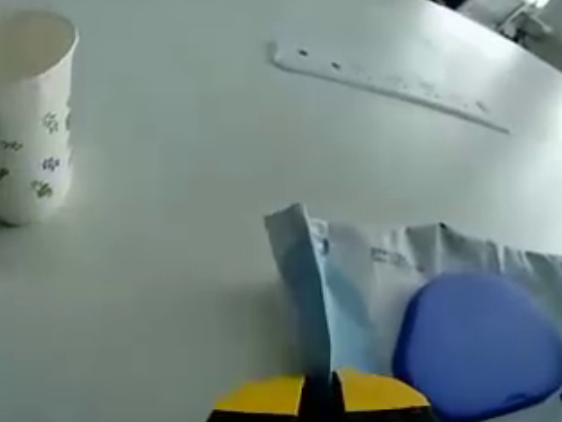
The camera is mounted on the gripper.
the long white strip located at (388, 87) further from lens than the spot at (160, 361)
=> Yes
Give me the depth of the spot at (376, 69). Report lengths in mm. No need to be exact.
=> 372 millimetres
Hey, which is nearer the camera, the spot at (467, 263) or the spot at (336, 306)?
=> The spot at (336, 306)
Which one's further back, the spot at (381, 370) or the white table located at (167, 293)?
=> The white table located at (167, 293)
What is the true 3D distance from the long white strip located at (388, 87) to the white table located at (167, 293) (mm)? No need to be exact.
=> 294 millimetres
Work out how far the wet wipes pack located at (491, 293) is from the camera's viewpoint. Report lengths in mm. No need to be exact.
=> 157 millimetres
600 millimetres: is the spot at (483, 97) farther than that from the camera?
=> No
Does the spot at (110, 105) lie beyond 100 millimetres of the camera?
=> Yes
